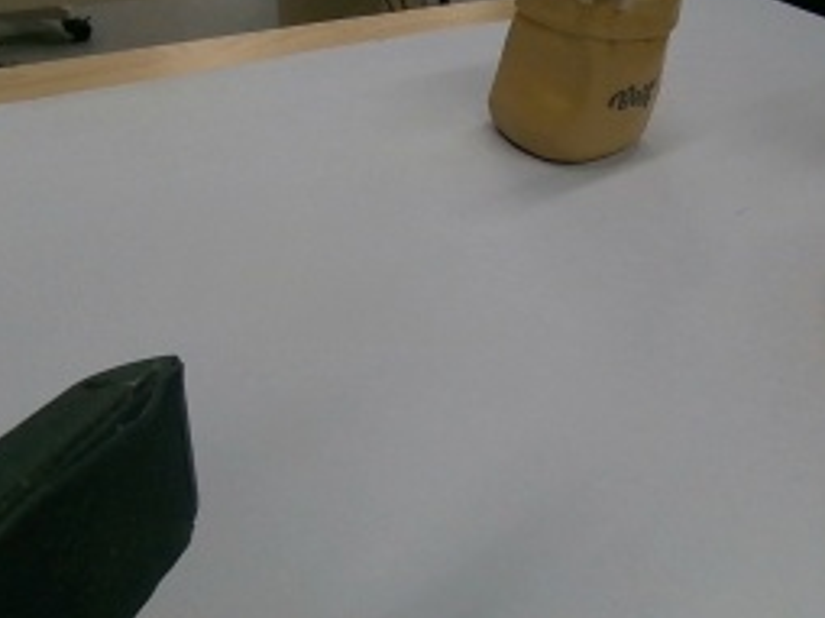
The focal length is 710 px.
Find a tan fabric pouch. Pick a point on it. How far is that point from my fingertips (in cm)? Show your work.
Where the fingertips would meet: at (519, 383), depth ≈ 11.4 cm
Tan fabric pouch: at (577, 85), depth ≈ 31.5 cm
Forward = object depth − fingertip depth = 31.5 − 11.4 = 20.1 cm
Right of the fingertips ≈ 4.3 cm
Down from the fingertips ≈ -12.0 cm
Distance = √(forward² + right² + down²) = √(20.1² + 4.3² + (-12.0)²) = 23.8 cm
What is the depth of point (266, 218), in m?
0.28
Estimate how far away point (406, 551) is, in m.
0.18
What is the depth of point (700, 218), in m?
0.32
